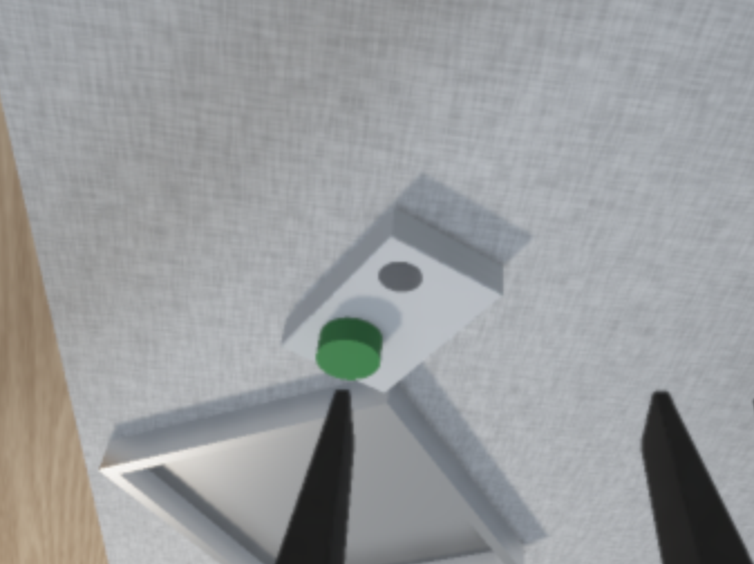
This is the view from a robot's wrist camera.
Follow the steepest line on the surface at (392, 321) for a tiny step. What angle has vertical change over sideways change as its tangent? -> around 1°
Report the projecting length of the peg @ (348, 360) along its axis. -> around 1.1 centimetres
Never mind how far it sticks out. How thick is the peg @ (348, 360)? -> around 2.5 centimetres
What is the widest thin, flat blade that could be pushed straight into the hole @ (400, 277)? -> around 1.7 centimetres
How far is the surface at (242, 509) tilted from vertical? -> around 90°
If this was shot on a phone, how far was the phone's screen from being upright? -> around 42°
